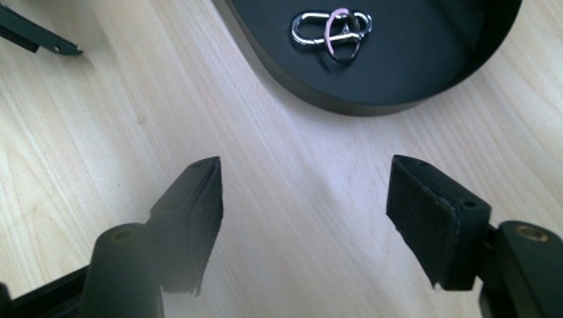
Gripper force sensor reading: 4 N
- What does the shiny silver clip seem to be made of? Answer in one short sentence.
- It seems to be made of metal.
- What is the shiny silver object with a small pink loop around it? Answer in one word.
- Carabiner
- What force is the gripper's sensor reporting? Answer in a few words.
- 4 N
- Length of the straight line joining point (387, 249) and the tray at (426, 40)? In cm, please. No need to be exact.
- They're about 13 centimeters apart.
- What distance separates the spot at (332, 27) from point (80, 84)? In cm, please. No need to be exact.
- It comes to 16 centimeters.
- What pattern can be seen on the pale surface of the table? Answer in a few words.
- Light wood grain
